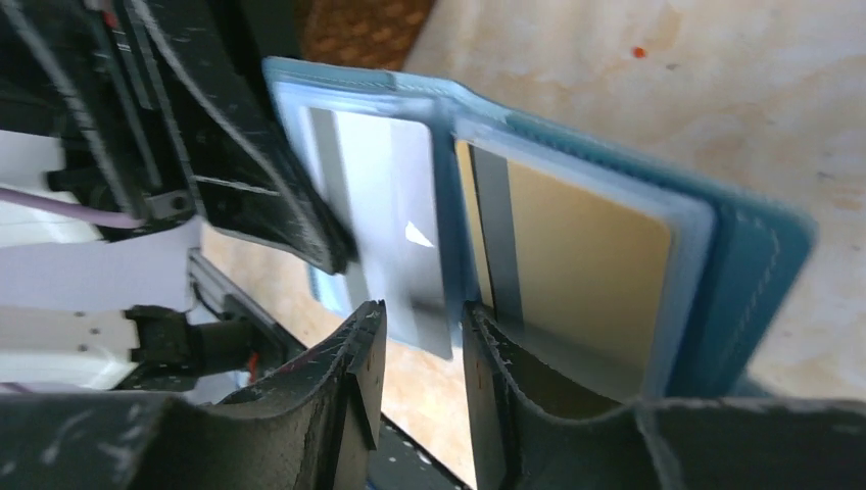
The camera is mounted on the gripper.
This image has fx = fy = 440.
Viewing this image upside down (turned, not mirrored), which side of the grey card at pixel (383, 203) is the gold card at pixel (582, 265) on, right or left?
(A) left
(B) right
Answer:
A
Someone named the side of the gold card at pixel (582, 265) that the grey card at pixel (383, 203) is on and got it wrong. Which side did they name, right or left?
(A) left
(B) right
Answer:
B
